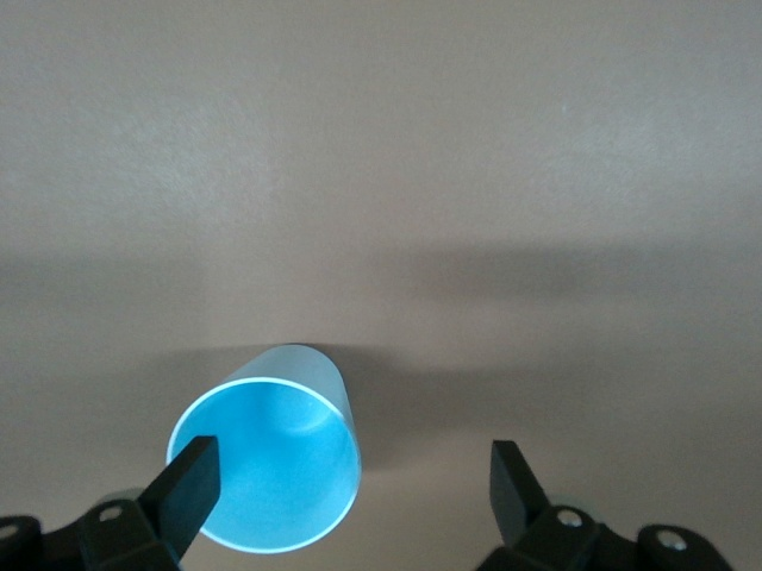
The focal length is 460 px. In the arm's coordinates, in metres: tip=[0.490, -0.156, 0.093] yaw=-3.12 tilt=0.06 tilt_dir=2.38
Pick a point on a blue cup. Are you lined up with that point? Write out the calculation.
Blue cup: at (279, 415)
Where the gripper would land: (356, 442)
Error right in the picture ~ -0.047 m
Error up in the picture ~ -0.023 m (as if seen from straight overhead; perspective puts the point's pixel above the landing spot)
Picture right, in the arm's axes = (cos(yaw), sin(yaw)) = (cos(-3.12), sin(-3.12)) = (-1.000, -0.022)
Picture up, in the arm's axes = (-sin(yaw), cos(yaw)) = (0.022, -1.000)
Move = error right * picture right + error up * picture up = -0.047 * (-1.000, -0.022) + (-0.023) * (0.022, -1.000) = (0.046, 0.024) m
Goal = tip + move = (0.490, -0.156) + (0.046, 0.024) = (0.536, -0.132) m
Distance to move = sqrt(0.046**2 + 0.024**2) = 0.052 m
Lined up (within 0.02 m)? 0.052 >= 0.02, so no
